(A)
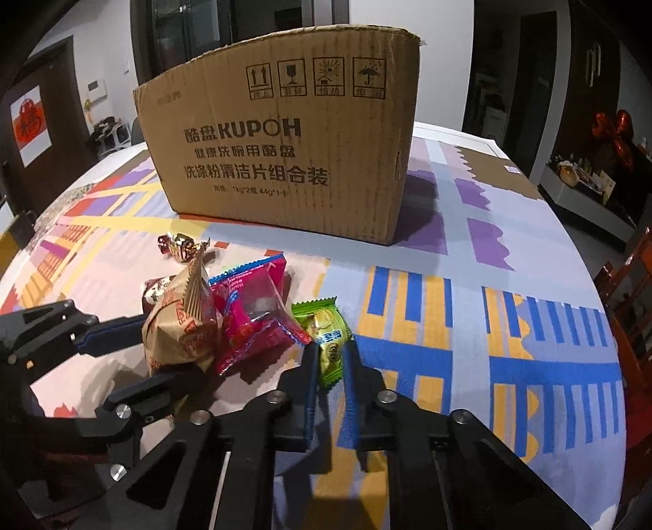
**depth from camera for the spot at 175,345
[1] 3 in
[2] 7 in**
1

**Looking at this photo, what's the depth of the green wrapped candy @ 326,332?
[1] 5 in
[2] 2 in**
1

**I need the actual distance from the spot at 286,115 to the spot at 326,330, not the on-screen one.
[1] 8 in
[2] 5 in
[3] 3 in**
2

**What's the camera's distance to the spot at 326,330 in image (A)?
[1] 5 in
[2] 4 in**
1

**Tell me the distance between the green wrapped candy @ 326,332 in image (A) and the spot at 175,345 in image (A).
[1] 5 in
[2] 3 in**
2

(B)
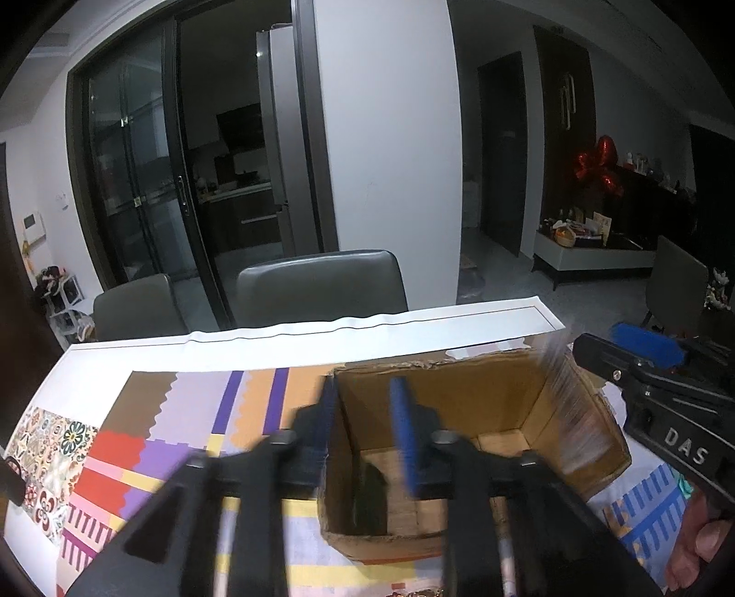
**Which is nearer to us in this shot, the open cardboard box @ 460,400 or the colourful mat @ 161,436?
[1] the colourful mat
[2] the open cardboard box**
2

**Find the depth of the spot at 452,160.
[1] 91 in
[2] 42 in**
2

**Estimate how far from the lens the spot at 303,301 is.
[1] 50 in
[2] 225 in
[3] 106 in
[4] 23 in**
4

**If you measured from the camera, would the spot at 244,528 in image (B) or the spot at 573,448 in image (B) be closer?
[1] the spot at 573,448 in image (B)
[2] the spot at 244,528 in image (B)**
2

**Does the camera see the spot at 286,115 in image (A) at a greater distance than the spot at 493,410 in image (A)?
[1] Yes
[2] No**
1

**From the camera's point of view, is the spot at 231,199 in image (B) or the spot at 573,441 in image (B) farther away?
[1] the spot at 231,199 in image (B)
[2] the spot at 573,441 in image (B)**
1

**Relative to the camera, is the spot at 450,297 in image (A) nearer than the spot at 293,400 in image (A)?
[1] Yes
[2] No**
2

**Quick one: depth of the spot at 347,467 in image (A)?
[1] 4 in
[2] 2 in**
1

